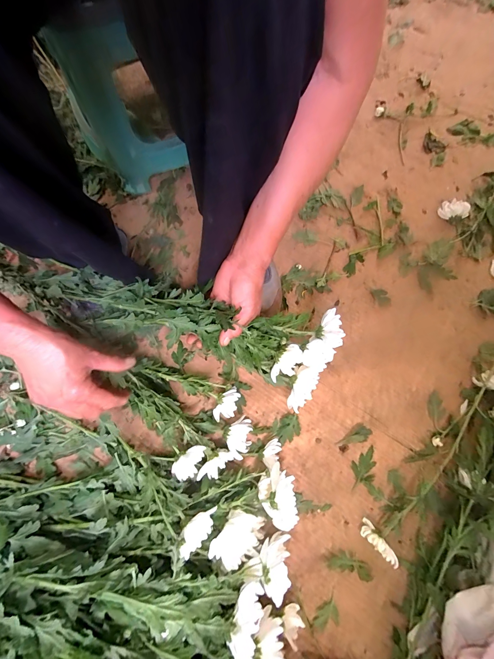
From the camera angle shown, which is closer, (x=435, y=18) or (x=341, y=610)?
(x=341, y=610)

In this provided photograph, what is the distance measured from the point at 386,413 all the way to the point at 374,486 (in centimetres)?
10.6

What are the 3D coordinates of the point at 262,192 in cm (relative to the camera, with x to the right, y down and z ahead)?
(1.8, -16.3, 33.5)

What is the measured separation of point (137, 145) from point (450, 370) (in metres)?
0.648

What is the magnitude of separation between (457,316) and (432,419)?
182 millimetres

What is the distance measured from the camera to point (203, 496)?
36.2cm

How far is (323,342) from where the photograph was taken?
38.5 cm

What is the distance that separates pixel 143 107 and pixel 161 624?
965 millimetres

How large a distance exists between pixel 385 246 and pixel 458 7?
0.768 m

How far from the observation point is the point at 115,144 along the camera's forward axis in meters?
0.498

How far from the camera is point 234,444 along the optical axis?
40.1cm

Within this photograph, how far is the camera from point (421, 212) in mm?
543

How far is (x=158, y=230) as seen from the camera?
538 mm

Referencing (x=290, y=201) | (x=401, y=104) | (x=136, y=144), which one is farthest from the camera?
(x=401, y=104)

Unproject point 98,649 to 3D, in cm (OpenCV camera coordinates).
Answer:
(-15.1, 32.5, 28.7)

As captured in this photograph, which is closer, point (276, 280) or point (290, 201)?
point (290, 201)

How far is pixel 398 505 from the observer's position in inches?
15.73

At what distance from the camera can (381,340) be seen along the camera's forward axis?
0.471m

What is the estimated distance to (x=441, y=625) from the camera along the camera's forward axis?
0.322 meters

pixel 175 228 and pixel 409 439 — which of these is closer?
pixel 409 439

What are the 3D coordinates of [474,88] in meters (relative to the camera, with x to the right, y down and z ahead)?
(0.510, -0.542, 0.635)

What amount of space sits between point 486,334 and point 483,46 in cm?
76.0

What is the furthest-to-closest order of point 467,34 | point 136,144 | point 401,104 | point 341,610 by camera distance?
point 467,34 > point 401,104 > point 136,144 > point 341,610
